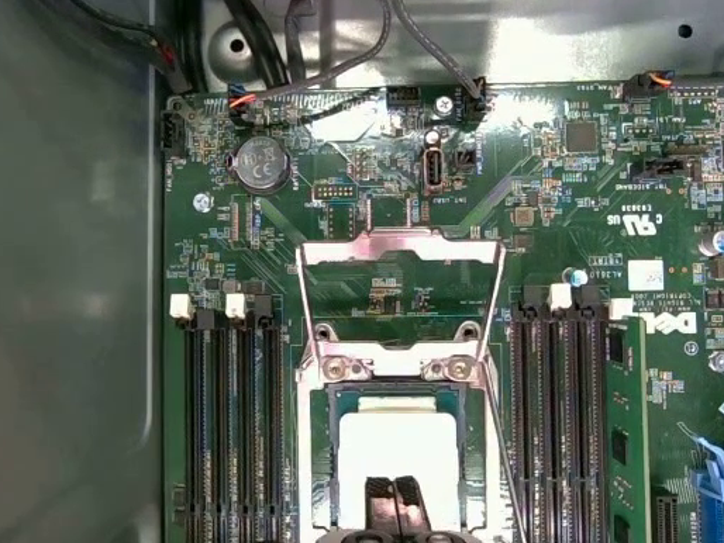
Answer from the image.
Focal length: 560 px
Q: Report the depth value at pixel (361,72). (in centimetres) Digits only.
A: 22.9
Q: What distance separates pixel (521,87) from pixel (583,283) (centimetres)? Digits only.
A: 7.8
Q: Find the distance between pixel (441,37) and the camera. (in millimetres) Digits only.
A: 229
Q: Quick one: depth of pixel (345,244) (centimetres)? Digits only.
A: 16.2
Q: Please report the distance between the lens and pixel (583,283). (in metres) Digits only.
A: 0.205
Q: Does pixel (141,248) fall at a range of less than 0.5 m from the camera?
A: yes
